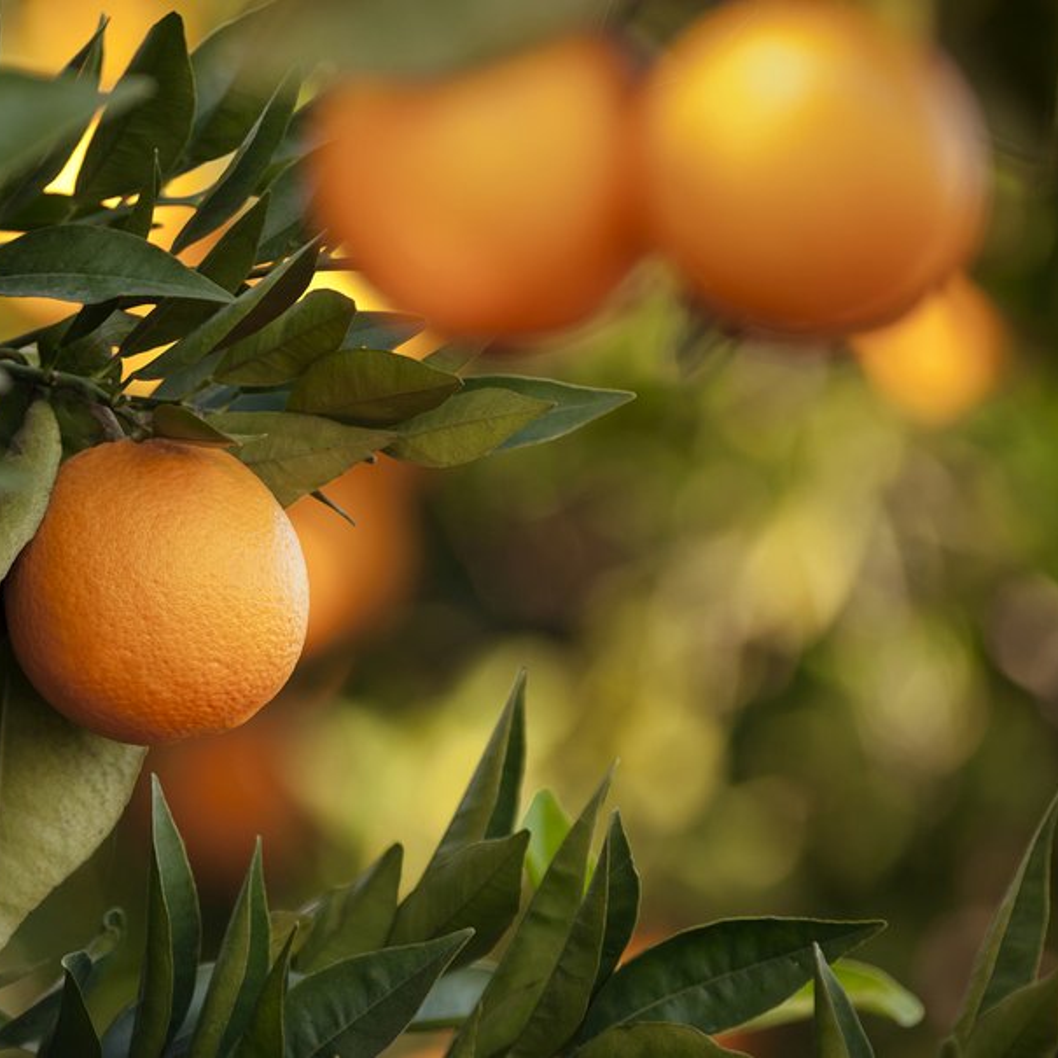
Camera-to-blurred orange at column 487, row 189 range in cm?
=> 62.2 cm
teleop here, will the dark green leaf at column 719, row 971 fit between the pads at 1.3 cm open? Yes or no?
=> No
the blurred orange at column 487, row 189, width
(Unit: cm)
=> 6.3 cm
